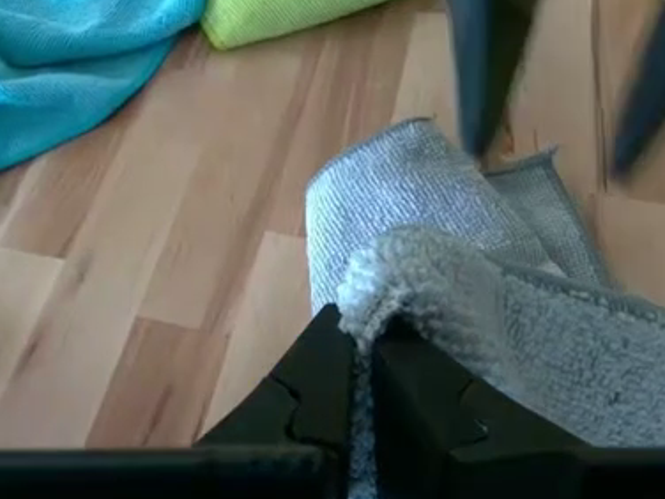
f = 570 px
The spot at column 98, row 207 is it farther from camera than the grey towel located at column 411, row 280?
yep

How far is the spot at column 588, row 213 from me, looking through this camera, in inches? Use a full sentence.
From the lens, the spot at column 588, row 213 is about 9.5 in away.

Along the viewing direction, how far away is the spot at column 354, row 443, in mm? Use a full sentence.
The range from the camera to the spot at column 354, row 443 is 90 mm.

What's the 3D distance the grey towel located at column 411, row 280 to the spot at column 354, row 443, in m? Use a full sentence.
As the crow flies, the grey towel located at column 411, row 280 to the spot at column 354, row 443 is 0.027 m.

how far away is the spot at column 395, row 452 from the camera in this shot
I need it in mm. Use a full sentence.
The distance between the lens and the spot at column 395, row 452 is 78 mm.

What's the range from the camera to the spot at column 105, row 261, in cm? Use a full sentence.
The distance between the lens and the spot at column 105, row 261 is 25.4 cm.

